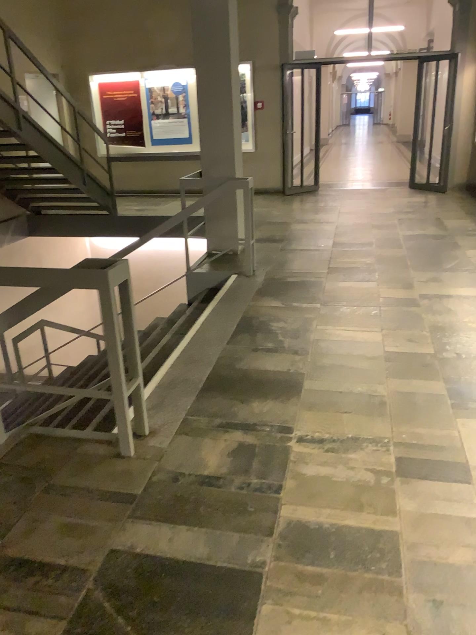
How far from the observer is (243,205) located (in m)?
4.88

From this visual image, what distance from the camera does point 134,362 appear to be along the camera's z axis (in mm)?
2463

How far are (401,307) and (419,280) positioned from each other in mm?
693

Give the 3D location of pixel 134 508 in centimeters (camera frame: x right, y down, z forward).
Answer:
(-42, 80, 213)

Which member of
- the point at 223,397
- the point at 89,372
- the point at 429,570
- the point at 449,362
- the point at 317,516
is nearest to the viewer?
the point at 429,570

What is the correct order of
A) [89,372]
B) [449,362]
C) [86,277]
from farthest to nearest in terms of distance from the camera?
1. [89,372]
2. [449,362]
3. [86,277]

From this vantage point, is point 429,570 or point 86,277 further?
point 86,277

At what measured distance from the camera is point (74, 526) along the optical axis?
2.05 meters

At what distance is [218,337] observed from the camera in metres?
3.78

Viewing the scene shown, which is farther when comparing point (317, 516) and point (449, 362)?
point (449, 362)

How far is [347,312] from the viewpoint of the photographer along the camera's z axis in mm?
4098

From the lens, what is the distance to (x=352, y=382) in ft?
10.1

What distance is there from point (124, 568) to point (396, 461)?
4.08 ft

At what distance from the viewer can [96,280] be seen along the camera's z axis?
7.44 feet

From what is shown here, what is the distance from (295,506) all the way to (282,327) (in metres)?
1.90

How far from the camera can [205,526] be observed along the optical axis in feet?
6.66

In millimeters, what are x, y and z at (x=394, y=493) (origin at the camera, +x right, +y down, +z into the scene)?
(644, 749, 2160)

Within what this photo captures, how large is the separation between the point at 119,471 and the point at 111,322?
2.18 feet

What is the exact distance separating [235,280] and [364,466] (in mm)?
2860

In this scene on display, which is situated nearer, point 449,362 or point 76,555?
point 76,555

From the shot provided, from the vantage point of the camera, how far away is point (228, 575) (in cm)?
180

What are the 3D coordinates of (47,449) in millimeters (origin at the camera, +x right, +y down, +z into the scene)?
(-909, 663, 2527)

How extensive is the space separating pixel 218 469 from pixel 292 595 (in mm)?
731
